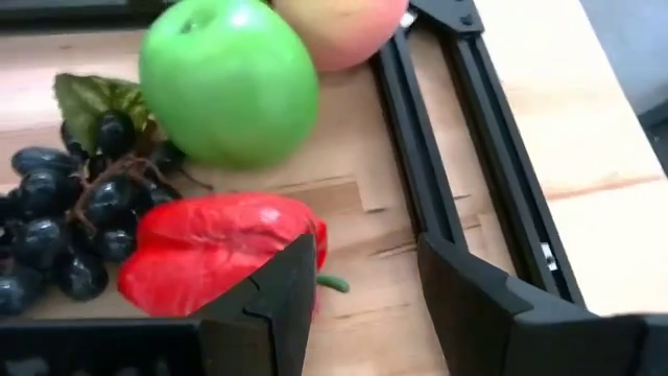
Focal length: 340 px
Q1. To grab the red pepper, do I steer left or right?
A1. left

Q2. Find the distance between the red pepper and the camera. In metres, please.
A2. 0.136 m

